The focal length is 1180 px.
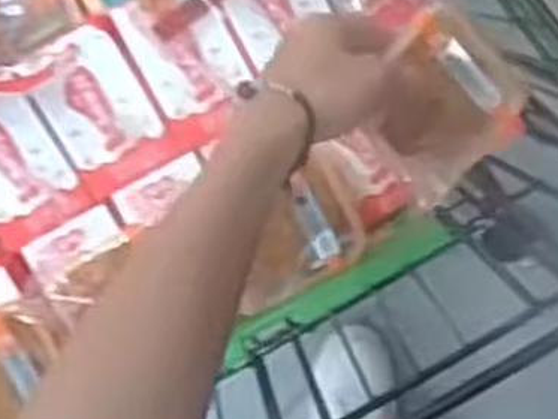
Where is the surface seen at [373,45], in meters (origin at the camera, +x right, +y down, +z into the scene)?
(0.055, -0.095, 0.682)

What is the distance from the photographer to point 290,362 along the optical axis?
4.320ft

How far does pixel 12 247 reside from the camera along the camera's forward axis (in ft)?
2.586

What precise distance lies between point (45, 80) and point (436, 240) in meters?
0.270

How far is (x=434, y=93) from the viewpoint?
0.692 m

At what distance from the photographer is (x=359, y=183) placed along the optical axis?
30.96 inches

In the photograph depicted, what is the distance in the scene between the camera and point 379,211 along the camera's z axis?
785 millimetres

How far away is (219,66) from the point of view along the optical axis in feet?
2.532

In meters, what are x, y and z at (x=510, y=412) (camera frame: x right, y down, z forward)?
(0.275, 0.239, 1.420)

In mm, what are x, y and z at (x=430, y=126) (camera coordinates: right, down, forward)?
(90, -49, 696)

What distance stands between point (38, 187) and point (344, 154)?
0.203 meters

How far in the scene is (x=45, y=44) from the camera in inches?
29.86

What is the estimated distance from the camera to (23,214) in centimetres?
78.5

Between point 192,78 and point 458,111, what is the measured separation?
182mm

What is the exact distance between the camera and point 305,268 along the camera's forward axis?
76.5 centimetres
